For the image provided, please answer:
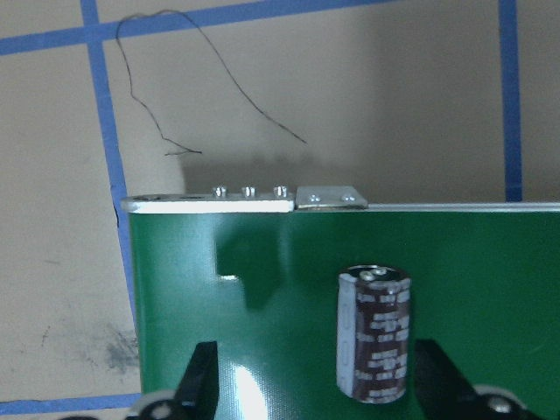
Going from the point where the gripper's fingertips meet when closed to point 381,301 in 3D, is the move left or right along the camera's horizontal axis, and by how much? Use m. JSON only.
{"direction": "right", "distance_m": 0.030}

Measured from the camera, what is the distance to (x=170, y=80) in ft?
0.809

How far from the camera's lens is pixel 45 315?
276 millimetres

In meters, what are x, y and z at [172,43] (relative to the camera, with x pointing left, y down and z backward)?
(0.067, -0.100, -0.243)

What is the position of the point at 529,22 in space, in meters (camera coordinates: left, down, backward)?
(-0.140, -0.107, -0.229)

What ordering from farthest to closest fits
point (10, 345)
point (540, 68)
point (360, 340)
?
point (10, 345), point (540, 68), point (360, 340)

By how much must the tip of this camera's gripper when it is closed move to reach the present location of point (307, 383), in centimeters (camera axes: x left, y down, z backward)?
(0.0, 2.6, -3.6)

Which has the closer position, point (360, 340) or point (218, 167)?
point (360, 340)

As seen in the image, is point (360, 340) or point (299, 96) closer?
point (360, 340)

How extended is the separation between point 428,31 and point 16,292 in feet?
1.026

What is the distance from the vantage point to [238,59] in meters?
0.242

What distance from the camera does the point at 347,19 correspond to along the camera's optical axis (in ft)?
0.771

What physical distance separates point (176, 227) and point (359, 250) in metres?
0.085

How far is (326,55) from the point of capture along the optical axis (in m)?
0.239

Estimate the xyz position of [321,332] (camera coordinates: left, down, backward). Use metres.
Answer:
(-0.018, 0.058, -0.193)

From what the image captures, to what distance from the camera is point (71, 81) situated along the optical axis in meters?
0.250

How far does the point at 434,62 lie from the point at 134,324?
25.2 cm

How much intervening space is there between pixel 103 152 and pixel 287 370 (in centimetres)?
17.3

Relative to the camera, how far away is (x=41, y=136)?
25.7cm

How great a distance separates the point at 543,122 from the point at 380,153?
0.096 metres

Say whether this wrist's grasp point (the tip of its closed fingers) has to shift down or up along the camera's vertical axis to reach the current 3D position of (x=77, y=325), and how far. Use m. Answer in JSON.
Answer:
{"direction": "down", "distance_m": 0.021}

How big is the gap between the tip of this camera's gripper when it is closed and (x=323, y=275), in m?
0.040

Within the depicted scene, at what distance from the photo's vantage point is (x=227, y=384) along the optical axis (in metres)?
0.199

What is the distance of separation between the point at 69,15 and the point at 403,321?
0.256 m

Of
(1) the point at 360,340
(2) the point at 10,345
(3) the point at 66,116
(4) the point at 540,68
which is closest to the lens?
(1) the point at 360,340

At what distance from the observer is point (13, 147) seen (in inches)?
10.19

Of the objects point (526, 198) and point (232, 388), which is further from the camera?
point (526, 198)
